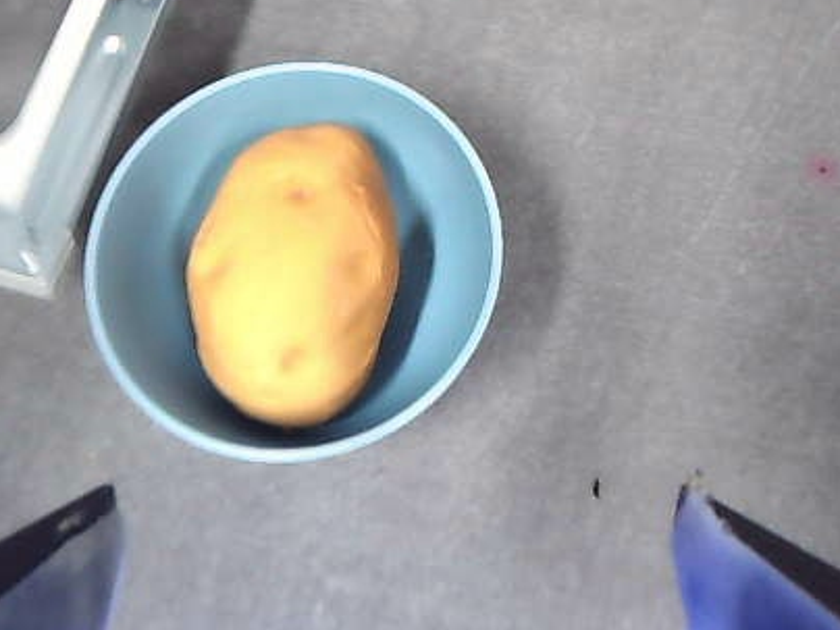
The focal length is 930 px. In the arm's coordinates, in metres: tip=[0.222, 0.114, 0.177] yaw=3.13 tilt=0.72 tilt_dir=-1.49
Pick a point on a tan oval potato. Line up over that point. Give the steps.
Tan oval potato: at (292, 258)
Where the gripper would land: (435, 596)
Error right in the picture ≈ -0.039 m
Error up in the picture ≈ 0.088 m
Picture right, in the arm's axes = (cos(yaw), sin(yaw)) = (cos(3.13), sin(3.13)) = (-1.000, 0.012)
Picture up, in the arm's axes = (-sin(yaw), cos(yaw)) = (-0.012, -1.000)
Move = error right × picture right + error up × picture up = -0.039 × (-1.000, 0.012) + 0.088 × (-0.012, -1.000) = (0.038, -0.088) m
Goal = tip + move = (0.222, 0.114) + (0.038, -0.088) = (0.260, 0.026) m
Distance to move = √(0.038² + (-0.088)²) = 0.096 m
Lined up to begin with (within 0.02 m)? 0.096 ≥ 0.02, so no
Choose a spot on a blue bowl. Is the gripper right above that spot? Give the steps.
Blue bowl: at (163, 186)
Where the gripper would land: (435, 596)
Error right in the picture ≈ -0.084 m
Error up in the picture ≈ 0.121 m
Picture right, in the arm's axes = (cos(yaw), sin(yaw)) = (cos(3.13), sin(3.13)) = (-1.000, 0.012)
Picture up, in the arm's axes = (-sin(yaw), cos(yaw)) = (-0.012, -1.000)
Move = error right × picture right + error up × picture up = -0.084 × (-1.000, 0.012) + 0.121 × (-0.012, -1.000) = (0.083, -0.122) m
Goal = tip + move = (0.222, 0.114) + (0.083, -0.122) = (0.305, -0.008) m
Distance to move = √(0.083² + (-0.122)²) = 0.148 m
Lined up (within 0.02 m)? 0.148 ≥ 0.02, so no
